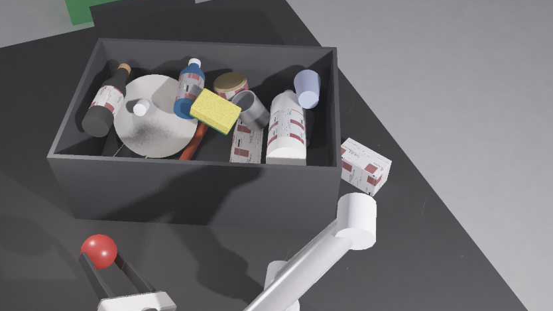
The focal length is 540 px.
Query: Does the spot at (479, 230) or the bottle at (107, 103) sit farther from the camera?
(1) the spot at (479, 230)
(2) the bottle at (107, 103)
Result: (1)
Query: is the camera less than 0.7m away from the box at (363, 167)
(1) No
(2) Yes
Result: (1)
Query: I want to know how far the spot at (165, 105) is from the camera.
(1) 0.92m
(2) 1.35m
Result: (2)
